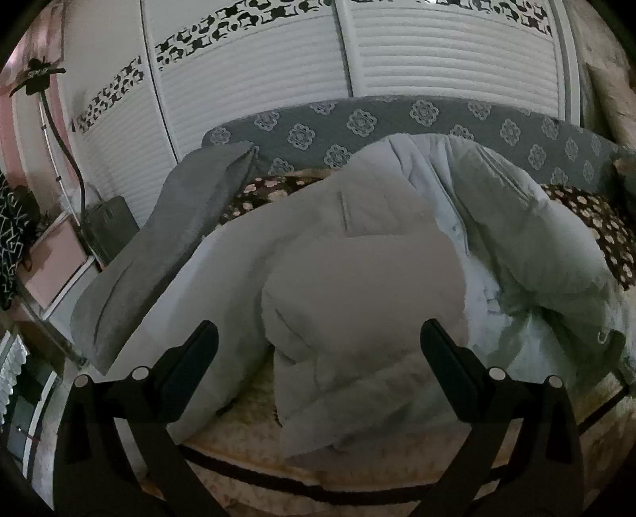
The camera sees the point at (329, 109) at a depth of 65.1 centimeters.
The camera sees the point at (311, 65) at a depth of 78.0 centimeters.
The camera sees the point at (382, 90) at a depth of 79.0 centimeters.
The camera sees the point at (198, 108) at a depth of 93.9 centimeters.
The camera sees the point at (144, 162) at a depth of 113.5 centimeters.
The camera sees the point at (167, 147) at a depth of 107.3 centimeters.
